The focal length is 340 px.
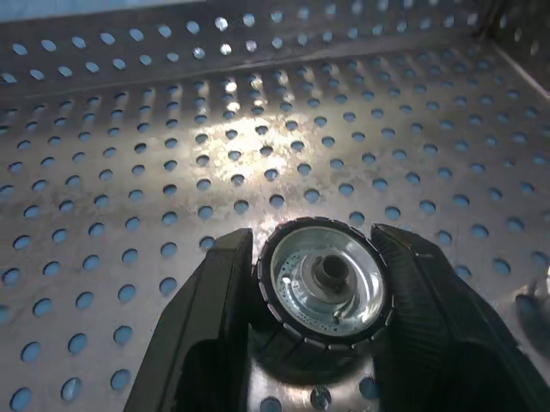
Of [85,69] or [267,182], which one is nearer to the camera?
[267,182]

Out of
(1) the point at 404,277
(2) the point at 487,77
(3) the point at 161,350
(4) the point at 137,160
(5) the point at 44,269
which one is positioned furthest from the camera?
(2) the point at 487,77

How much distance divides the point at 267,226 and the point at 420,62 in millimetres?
145

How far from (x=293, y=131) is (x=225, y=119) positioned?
0.120 ft

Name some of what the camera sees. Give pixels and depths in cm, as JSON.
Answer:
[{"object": "metal rollers", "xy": [326, 284], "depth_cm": 8.3}]

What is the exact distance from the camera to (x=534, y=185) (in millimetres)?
140

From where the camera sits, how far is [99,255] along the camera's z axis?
0.436 feet

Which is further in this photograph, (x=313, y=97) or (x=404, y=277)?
(x=313, y=97)

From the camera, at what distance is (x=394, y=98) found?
18.1 cm

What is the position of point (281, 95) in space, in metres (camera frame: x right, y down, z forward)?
(0.004, -0.061, 0.185)

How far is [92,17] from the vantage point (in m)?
0.17

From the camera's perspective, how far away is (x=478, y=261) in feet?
0.40

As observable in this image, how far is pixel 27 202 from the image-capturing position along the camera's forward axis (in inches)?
5.97

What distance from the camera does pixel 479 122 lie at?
170mm

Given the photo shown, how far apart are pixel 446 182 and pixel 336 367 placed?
9.6 centimetres

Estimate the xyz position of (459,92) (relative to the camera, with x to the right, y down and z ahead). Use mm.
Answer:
(102, -63, 184)

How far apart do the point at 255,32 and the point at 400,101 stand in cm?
9.1

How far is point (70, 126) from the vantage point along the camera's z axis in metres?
0.18
